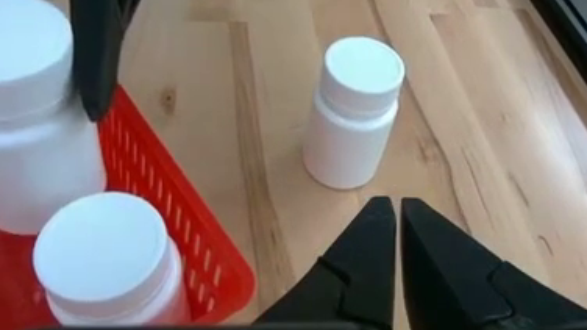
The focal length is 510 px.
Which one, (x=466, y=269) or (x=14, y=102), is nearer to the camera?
(x=466, y=269)

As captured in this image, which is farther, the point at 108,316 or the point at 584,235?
the point at 584,235

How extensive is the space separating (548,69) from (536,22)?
54 mm

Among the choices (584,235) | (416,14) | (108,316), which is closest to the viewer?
(108,316)

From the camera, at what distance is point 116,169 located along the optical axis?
0.238m

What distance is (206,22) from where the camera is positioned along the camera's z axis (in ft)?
1.086

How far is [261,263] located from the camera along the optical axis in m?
0.236

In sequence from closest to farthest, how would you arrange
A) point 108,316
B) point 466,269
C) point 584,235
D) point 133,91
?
point 466,269
point 108,316
point 584,235
point 133,91

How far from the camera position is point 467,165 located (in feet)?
0.915

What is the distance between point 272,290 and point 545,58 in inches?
10.14

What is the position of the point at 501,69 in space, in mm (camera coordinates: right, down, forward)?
(143, -65, 332)

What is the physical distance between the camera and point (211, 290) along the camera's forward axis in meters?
0.185

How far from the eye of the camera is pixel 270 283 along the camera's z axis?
23.0 centimetres

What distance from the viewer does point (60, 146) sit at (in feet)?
0.499

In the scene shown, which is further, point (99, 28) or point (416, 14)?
point (416, 14)

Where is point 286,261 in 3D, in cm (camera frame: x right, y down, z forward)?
(-0.2, 4.4, 23.7)

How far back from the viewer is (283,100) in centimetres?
29.6

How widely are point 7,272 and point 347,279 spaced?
0.651 ft

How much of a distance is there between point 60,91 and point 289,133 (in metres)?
0.151

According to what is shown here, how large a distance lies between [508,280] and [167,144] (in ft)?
0.738

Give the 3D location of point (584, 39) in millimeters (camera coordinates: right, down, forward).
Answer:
(205, -88, 331)

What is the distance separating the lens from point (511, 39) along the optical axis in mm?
352

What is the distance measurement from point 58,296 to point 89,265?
0.035ft
